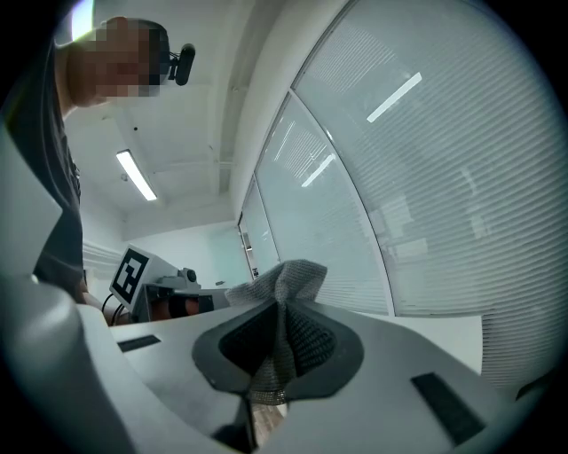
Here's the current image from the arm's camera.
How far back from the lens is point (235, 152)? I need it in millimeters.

~2310 millimeters.

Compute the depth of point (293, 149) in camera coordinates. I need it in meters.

~0.926 meters.

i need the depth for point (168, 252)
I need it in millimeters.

~2486 millimeters.

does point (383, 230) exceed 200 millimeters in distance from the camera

Yes.

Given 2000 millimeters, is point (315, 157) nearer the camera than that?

Yes.

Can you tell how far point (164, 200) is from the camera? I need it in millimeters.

~2716 millimeters.

